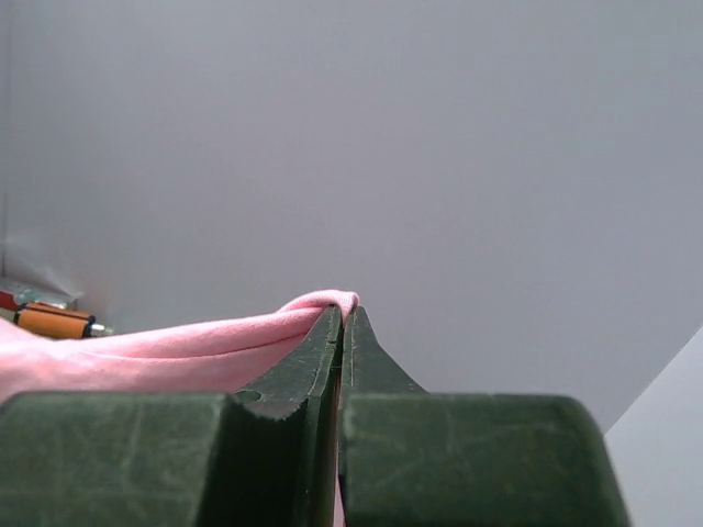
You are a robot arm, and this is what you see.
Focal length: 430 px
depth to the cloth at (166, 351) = 0.144 meters
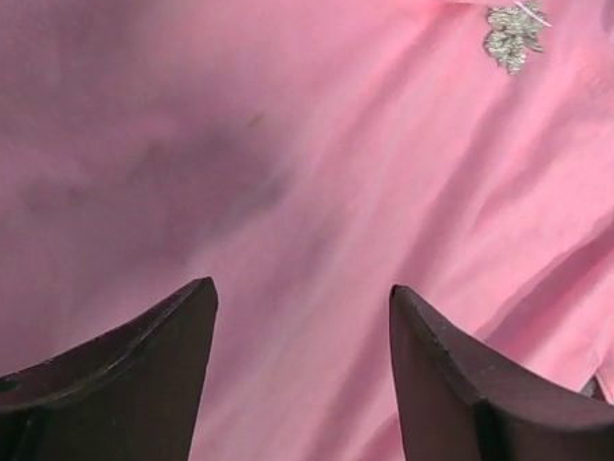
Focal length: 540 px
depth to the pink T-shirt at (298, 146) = 0.180 meters
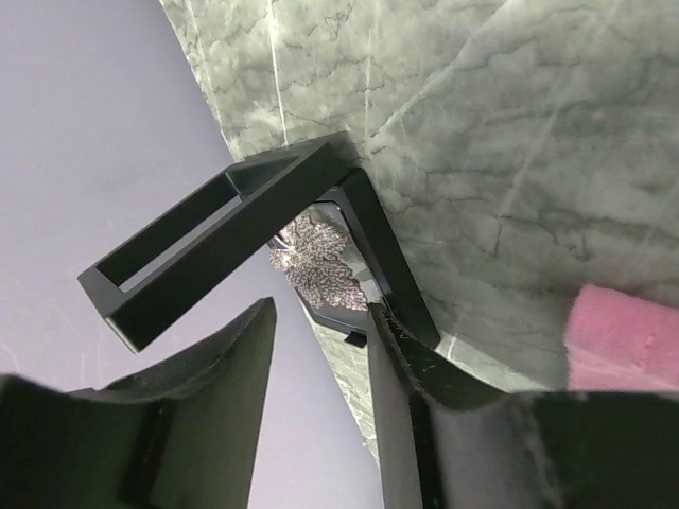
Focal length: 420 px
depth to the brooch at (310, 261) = 0.153 meters
